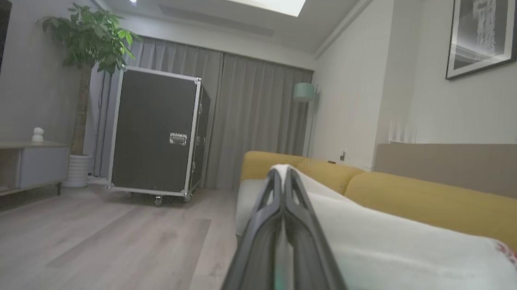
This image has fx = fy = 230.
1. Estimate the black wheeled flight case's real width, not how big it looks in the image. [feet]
Roughly 2.3 ft.
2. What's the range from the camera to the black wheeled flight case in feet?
Roughly 6.9 ft.
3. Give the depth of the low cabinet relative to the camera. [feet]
Roughly 5.3 ft.
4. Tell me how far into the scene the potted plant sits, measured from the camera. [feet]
Roughly 7.0 ft.
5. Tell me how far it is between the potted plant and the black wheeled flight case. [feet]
Roughly 4.1 ft.
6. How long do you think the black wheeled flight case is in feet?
Roughly 3.8 ft.
